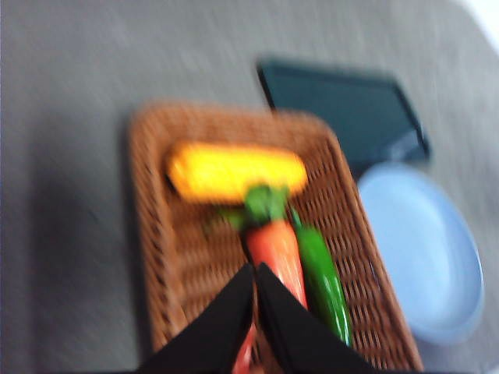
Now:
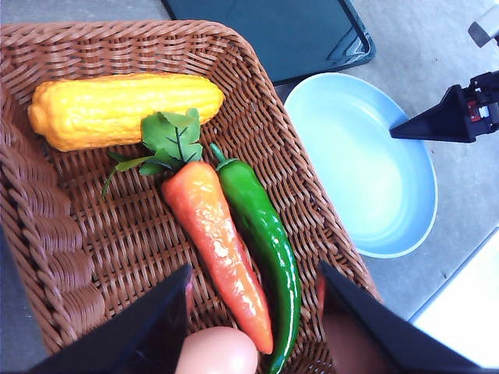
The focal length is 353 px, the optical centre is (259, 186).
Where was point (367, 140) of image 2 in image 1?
[420, 230]
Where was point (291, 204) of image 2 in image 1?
[352, 274]
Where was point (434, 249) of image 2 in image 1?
[475, 348]
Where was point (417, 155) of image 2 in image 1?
[466, 252]
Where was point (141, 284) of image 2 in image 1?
hidden
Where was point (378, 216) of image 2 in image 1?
[424, 304]
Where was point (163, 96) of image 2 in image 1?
[265, 165]
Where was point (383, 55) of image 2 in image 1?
[440, 154]
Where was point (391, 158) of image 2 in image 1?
[440, 251]
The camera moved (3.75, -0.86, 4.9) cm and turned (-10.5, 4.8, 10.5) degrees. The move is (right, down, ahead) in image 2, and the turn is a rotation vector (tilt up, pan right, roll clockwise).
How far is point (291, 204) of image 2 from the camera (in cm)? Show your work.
In image 1: (352, 274)
Lens distortion: small
Corrected for the turn = (352, 274) rotated by (10.5, -4.8, -10.5) degrees = (327, 192)
Parallax in x = 327 − 291 = 36 px
Pixels from centre = 327 − 259 = 68 px
Depth = (focal length × move right − pixels from centre × move ahead) ÷ parallax = (353 × 3.75 − 68 × 4.9) ÷ 36 = (1323.75 − 333.2) ÷ 36 = 990.55 ÷ 36 = 27.5 cm
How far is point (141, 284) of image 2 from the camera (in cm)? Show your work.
In image 1: hidden, so can't triangulate
Depth ≈ 24.3 cm
